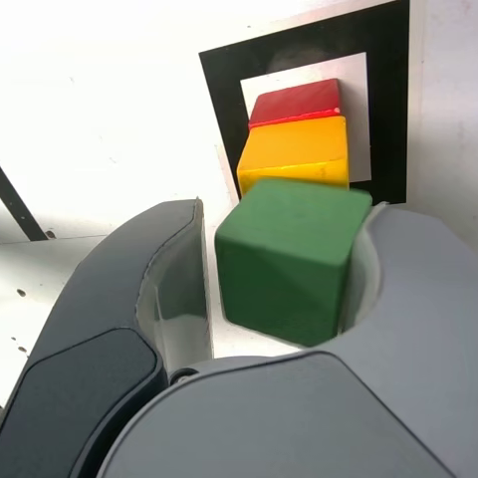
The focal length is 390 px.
[request] Does the green cube at (285, 241) measure over 0.7 in across?
A: Yes
B: No
[reply] A
[request] Take the green cube at (285, 241) as the reference point: in the frame, is the yellow cube at (307, 149) up or down from it?
A: down
B: up
[reply] B
